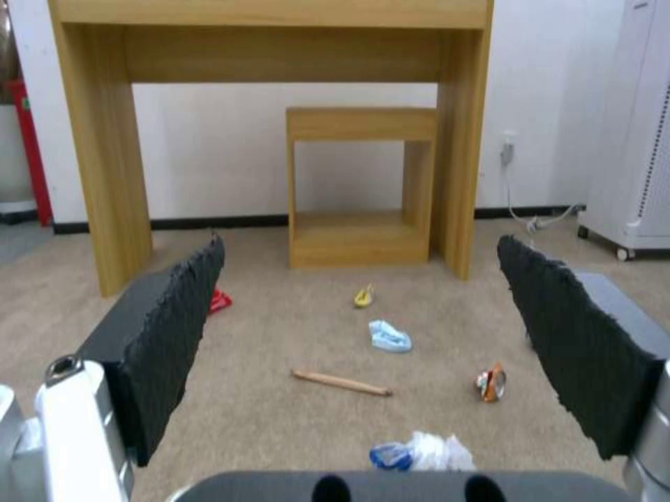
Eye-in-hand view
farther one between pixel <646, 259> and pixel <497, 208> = pixel <497, 208>
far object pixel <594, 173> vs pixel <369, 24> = pixel <594, 173>
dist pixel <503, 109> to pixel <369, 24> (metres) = 1.09
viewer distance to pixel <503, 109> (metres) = 1.81
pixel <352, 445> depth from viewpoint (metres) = 0.69
